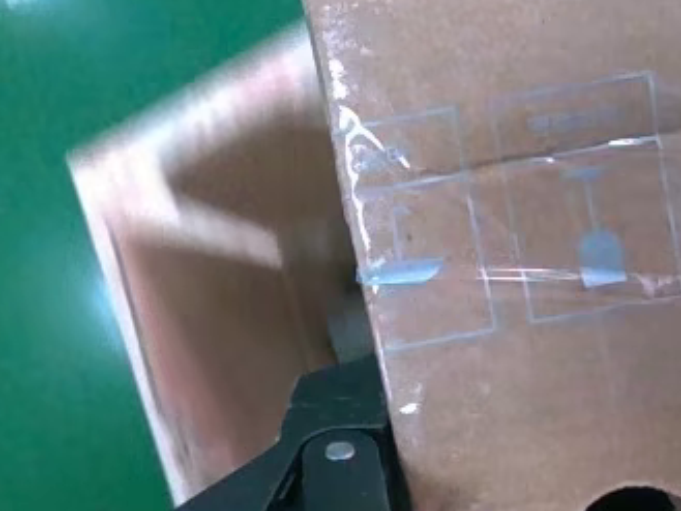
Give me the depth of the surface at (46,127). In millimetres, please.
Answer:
664
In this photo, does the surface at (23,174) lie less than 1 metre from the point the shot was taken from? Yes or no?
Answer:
yes
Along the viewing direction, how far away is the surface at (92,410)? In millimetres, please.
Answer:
624
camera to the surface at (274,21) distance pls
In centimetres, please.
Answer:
61.5
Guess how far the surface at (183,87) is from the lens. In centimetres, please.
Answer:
63.4
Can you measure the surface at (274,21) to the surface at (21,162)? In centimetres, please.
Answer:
20.3
